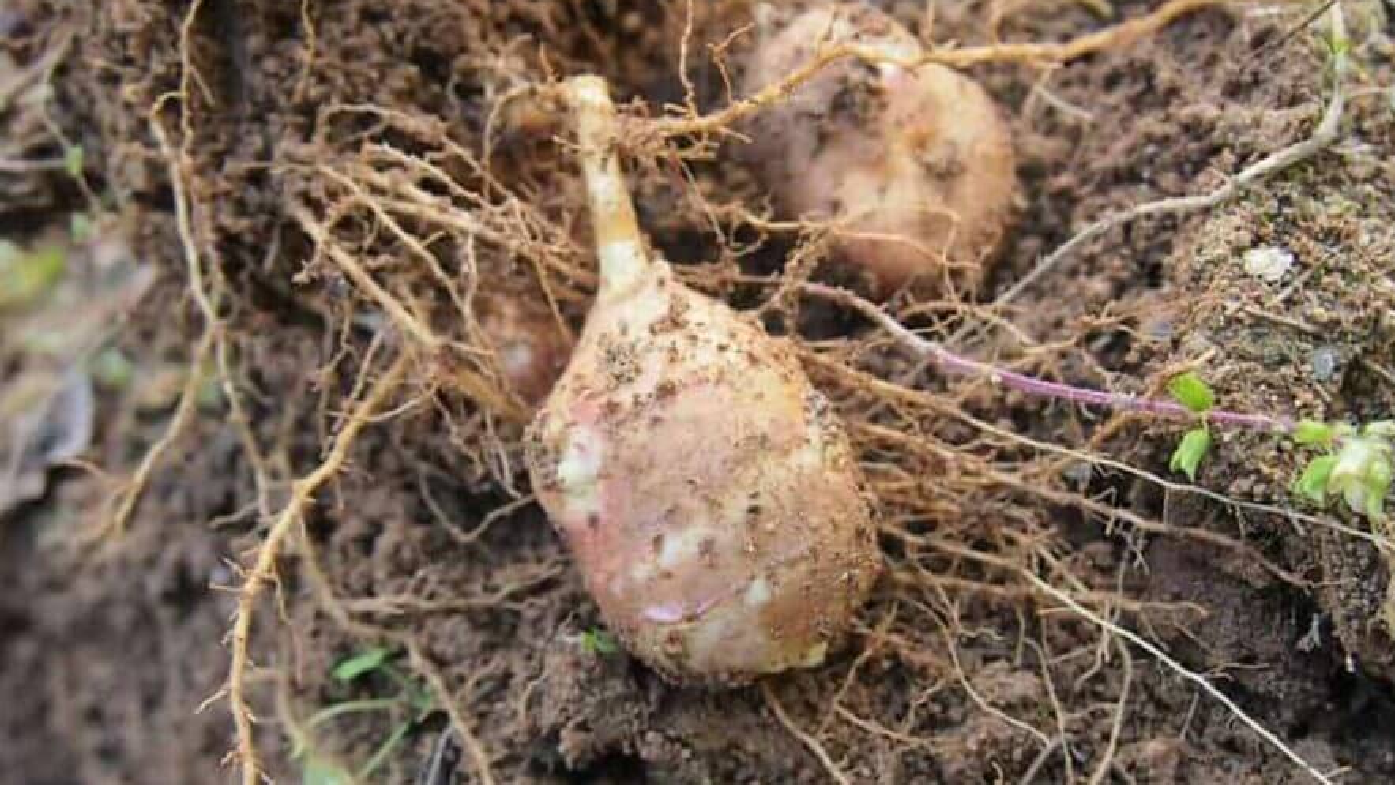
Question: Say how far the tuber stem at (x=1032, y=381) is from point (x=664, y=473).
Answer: About 1.9 in

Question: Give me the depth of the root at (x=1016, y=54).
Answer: About 11.8 in

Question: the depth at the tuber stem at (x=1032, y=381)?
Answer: About 10.9 in

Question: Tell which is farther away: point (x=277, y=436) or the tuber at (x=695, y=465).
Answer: Point (x=277, y=436)

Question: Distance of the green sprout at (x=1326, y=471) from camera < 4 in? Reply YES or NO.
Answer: NO

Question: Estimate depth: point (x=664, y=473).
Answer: About 10.6 in

